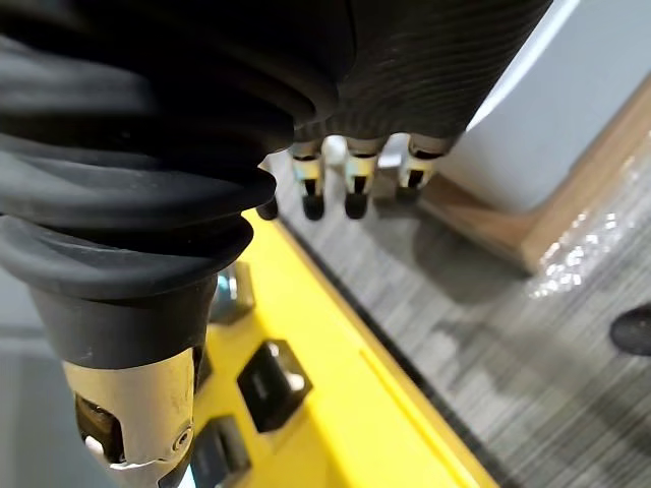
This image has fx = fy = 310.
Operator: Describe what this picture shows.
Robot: A black robotic hand with metal-jointed fingers hangs over a bright yellow surface holding small dark objects, with a grey patterned floor and a wooden-edged item beside it.
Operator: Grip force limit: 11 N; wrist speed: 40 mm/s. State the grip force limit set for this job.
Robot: 11 N
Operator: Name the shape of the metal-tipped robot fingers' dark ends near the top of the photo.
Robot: Rounded
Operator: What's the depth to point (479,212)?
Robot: 0.407 m
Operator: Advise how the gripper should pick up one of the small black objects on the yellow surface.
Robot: Grip it gently by opposite sides
